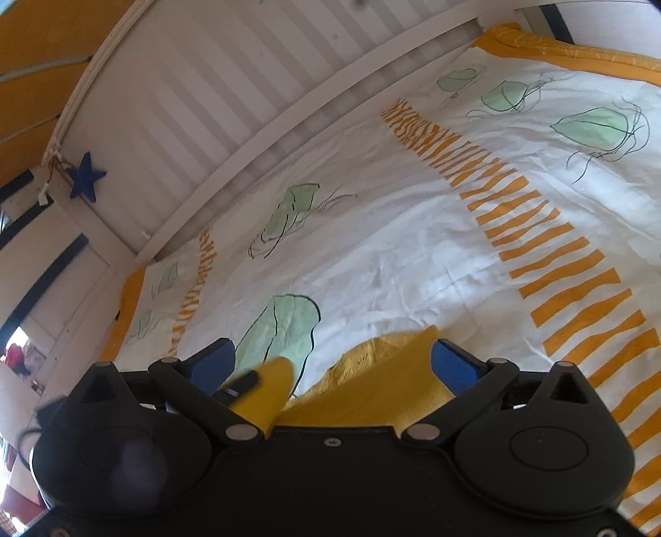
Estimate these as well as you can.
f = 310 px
How do the white slatted bed rail @ (x=231, y=95) and the garment @ (x=372, y=384) compare, which is closer to the camera?
The garment is in front.
What depth would a depth sensor at the camera report for the spot at (x=219, y=430)? Measure in inches.
The camera is 2.2 inches from the spot at (x=219, y=430).
Say the depth of the spot at (x=597, y=279). Measure in inches.
I'd estimate 7.5 inches.
